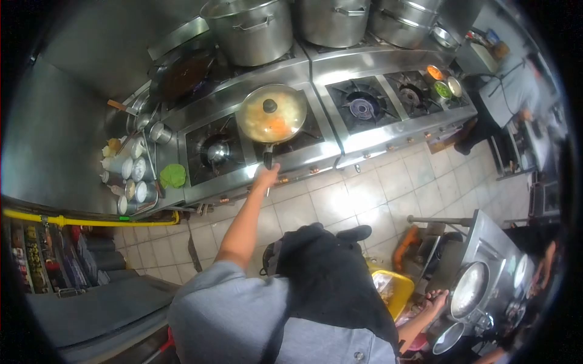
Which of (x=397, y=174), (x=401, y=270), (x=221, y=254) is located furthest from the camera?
(x=397, y=174)

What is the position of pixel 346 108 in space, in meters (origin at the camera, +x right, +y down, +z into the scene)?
(0.288, -0.353, 0.835)

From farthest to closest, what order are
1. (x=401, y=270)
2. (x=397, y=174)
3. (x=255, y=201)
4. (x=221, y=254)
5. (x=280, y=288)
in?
(x=397, y=174) > (x=401, y=270) > (x=255, y=201) > (x=221, y=254) > (x=280, y=288)

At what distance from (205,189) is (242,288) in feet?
2.346

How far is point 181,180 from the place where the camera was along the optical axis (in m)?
0.797

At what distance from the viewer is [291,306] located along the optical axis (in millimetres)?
201

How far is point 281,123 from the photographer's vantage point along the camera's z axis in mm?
740

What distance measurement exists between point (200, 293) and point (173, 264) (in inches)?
74.23

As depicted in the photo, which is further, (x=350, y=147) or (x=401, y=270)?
(x=401, y=270)

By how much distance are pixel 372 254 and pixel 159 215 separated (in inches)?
70.41

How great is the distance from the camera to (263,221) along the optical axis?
1.503 meters

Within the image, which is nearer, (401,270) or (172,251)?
(401,270)

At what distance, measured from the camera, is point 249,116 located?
77.9 centimetres

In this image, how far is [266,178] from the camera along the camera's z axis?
58.8 cm

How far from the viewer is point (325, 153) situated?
804 millimetres

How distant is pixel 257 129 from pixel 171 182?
1.606 ft

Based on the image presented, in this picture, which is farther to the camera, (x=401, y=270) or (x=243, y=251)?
(x=401, y=270)

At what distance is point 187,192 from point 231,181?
0.248m

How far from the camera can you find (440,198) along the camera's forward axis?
133.3 centimetres

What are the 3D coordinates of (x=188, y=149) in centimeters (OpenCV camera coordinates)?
(-51.9, -16.6, 86.9)

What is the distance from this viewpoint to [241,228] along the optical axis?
0.453 meters

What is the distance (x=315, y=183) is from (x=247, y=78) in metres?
0.949

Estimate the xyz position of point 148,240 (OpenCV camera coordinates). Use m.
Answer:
(-1.528, 0.653, 1.563)
